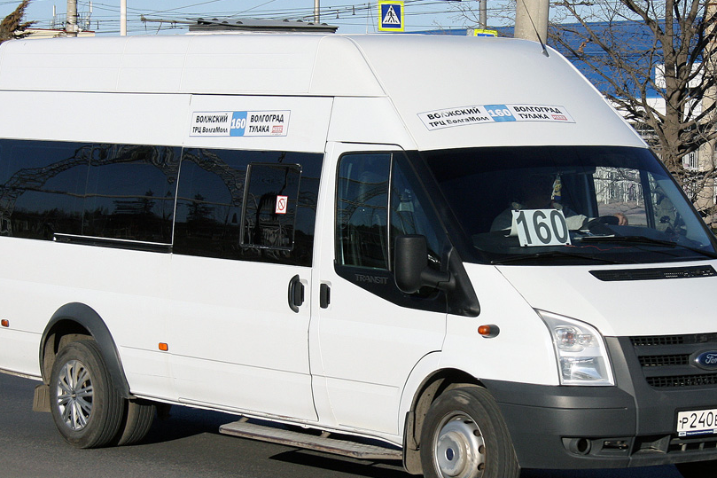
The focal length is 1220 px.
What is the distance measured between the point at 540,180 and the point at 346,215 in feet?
3.57

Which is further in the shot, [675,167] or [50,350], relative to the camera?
[675,167]

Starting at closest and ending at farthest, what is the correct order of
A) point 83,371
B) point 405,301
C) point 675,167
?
point 405,301 < point 83,371 < point 675,167

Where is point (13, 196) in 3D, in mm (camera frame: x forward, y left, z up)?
(8925, 2473, 307)

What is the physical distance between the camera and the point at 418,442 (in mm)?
6464

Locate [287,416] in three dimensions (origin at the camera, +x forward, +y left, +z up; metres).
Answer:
(7.11, 0.41, -1.02)

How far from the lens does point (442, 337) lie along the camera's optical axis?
6.24 metres

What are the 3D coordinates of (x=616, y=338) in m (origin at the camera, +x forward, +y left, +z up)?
(5.75, -1.22, -0.47)

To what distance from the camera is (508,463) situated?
237 inches

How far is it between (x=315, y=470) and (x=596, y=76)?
13.9 metres

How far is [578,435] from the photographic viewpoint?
19.0 ft

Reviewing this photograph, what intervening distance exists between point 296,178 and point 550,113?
151 cm

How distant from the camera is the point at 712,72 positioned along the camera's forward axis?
19.6 metres

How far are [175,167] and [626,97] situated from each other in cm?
1375

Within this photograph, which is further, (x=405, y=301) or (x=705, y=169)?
(x=705, y=169)

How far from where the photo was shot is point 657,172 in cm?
712

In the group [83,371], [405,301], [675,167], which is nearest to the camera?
[405,301]

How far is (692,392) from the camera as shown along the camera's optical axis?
5.85 metres

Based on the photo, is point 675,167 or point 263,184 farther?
point 675,167

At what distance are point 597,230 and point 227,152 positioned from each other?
2350 millimetres

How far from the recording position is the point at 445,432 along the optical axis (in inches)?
247

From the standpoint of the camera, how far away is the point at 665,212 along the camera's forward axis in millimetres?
6840

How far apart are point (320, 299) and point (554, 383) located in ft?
5.17
